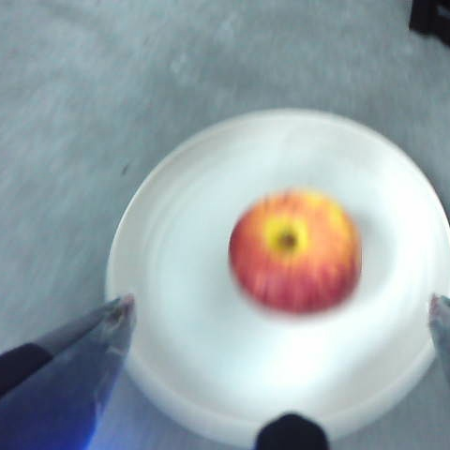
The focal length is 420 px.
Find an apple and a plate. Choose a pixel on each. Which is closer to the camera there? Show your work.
Apple: at (294, 244), depth ~ 19.8 cm
Plate: at (224, 365), depth ~ 8.7 cm
Depths: 8.7 < 19.8
Answer: plate
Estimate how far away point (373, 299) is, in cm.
25.0
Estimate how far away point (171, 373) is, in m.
0.250
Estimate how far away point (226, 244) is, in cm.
27.6
